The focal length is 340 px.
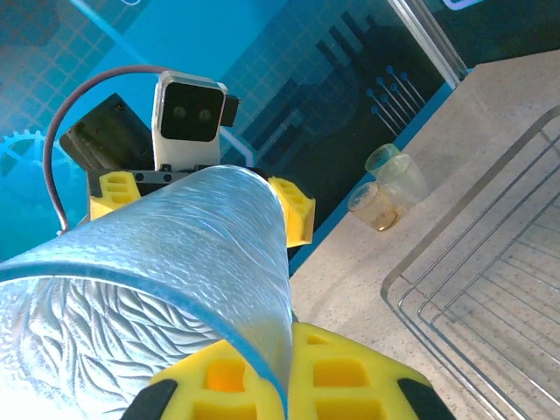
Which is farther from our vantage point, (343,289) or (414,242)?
(343,289)

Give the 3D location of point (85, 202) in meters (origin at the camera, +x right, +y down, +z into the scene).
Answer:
(-0.420, -0.024, 0.730)

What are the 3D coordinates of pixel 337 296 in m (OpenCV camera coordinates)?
(0.105, 0.155, 0.645)

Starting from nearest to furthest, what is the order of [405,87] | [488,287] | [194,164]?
1. [194,164]
2. [488,287]
3. [405,87]

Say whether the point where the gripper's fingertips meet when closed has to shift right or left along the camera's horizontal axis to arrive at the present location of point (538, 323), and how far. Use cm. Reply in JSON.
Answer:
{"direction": "right", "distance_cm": 27.8}

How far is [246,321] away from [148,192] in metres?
0.21

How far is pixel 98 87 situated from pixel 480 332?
77.0cm

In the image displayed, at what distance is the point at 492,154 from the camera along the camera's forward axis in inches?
22.78

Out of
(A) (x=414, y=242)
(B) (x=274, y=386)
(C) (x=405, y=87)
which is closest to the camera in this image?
(B) (x=274, y=386)

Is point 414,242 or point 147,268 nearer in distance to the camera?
point 147,268

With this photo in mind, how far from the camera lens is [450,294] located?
471mm

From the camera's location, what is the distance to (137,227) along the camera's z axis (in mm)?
81

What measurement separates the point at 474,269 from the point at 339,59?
0.56 m

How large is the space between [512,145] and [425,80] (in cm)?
40.2

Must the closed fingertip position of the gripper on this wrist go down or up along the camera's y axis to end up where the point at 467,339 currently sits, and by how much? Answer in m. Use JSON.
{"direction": "down", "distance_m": 0.119}

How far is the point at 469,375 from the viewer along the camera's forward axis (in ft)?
1.27

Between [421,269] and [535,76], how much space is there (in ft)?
1.40

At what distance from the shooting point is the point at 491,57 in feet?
2.48

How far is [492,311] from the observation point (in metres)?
0.41

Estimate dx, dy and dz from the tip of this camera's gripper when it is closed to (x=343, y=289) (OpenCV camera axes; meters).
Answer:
(0.115, 0.108, 0.552)

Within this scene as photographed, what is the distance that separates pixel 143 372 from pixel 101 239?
6.1 centimetres

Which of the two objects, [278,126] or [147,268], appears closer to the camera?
[147,268]

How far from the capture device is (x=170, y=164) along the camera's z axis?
260 mm

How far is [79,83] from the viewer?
666 mm

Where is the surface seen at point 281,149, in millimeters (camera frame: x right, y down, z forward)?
(0, -152, 809)

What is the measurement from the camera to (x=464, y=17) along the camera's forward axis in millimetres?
723

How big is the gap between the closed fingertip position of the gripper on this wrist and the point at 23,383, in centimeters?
7.7
